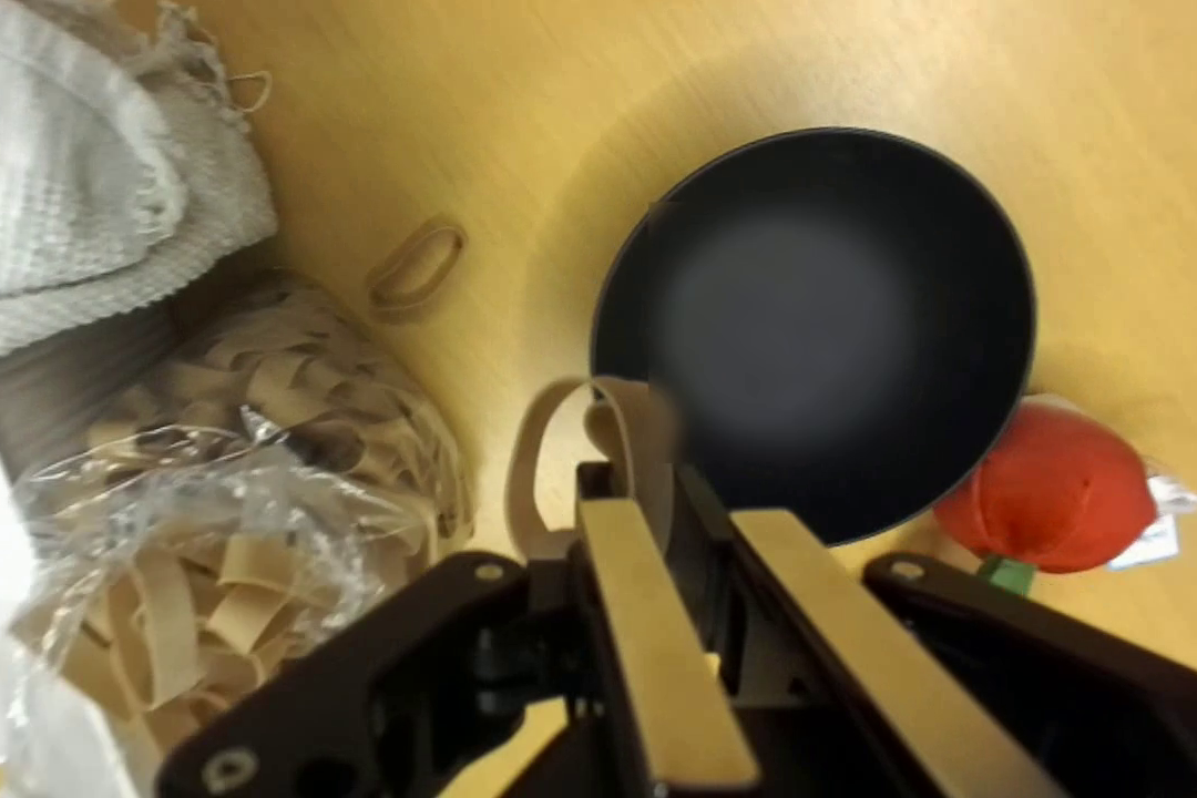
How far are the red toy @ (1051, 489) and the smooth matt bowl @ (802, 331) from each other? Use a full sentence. A string stretched from the red toy to the smooth matt bowl would measure 0.119 m.
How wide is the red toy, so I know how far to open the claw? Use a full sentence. The physical width of the red toy comes out to 0.065 m.
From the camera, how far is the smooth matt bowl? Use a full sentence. From where the picture was taken, the smooth matt bowl is about 0.380 m away.
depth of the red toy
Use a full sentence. From the viewpoint of this photo, the red toy is 0.338 m away.
